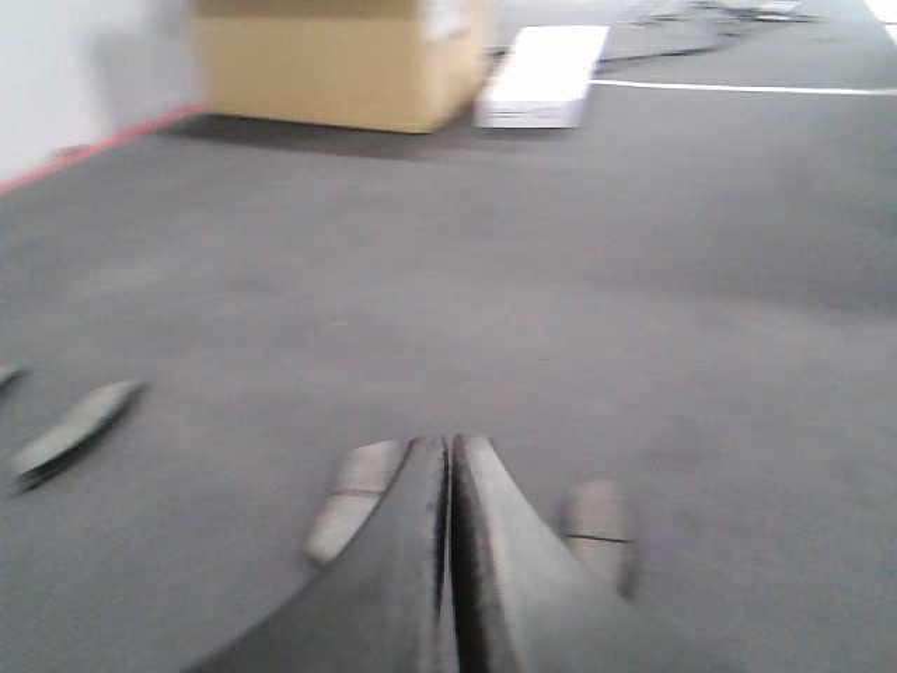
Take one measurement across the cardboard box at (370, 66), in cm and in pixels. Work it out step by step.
True size: about 49.0 cm
Edges: (203, 66), (484, 66)
Size in pixels = 484 - 203 = 281 px
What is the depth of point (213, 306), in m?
0.683
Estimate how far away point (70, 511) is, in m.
0.466
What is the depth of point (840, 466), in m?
0.455
